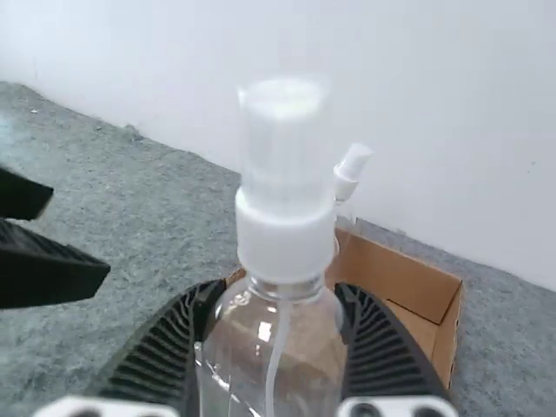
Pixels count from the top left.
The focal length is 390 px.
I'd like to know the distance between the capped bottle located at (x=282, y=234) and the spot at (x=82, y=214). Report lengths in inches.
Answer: 14.8 in or so.
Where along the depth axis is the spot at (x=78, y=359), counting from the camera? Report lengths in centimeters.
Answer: It's roughly 26.5 cm from the lens.
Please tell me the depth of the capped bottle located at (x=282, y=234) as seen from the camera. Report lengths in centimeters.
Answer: 9.1 cm.
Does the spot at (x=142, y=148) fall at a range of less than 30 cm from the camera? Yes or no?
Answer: No
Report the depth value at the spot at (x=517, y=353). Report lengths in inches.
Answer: Its depth is about 14.3 in.
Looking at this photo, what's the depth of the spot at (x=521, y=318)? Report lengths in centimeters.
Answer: 40.7 cm from the camera.
